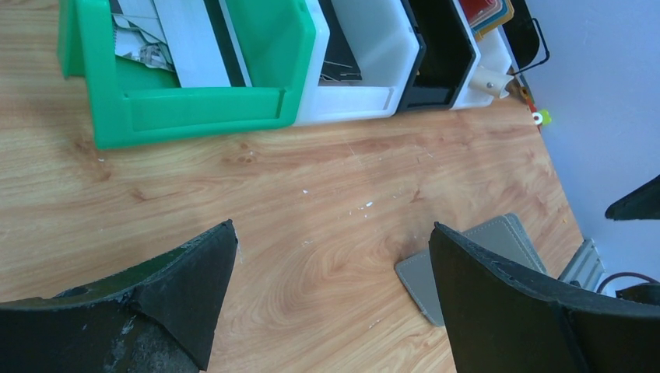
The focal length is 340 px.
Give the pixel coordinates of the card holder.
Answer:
(495, 239)

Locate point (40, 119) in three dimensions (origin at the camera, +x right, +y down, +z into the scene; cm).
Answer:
(-15.2, -3.6, 17.1)

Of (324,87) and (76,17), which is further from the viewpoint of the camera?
(324,87)

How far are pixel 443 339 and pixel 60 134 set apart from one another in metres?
0.33

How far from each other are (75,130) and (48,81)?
3.0 centimetres

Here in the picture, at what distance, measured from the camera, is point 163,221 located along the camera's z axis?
194 millimetres

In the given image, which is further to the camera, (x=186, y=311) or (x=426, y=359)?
(x=426, y=359)

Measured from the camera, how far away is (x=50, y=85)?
0.584 ft

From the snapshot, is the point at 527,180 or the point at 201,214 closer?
the point at 201,214

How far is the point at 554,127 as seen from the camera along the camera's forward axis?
73.2cm

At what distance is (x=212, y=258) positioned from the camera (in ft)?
0.39

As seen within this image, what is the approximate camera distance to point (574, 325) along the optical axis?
0.197 ft

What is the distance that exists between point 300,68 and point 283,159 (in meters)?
0.07

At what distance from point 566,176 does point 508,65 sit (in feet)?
1.35

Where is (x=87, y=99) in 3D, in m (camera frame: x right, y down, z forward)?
(-0.140, -0.051, 0.187)

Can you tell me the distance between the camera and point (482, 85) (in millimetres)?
409

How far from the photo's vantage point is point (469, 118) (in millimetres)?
503

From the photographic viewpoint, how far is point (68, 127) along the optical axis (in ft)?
0.58
